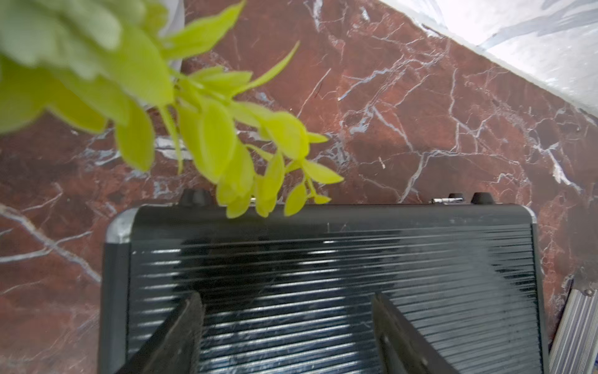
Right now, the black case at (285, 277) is 1.9 centimetres from the gripper tips.
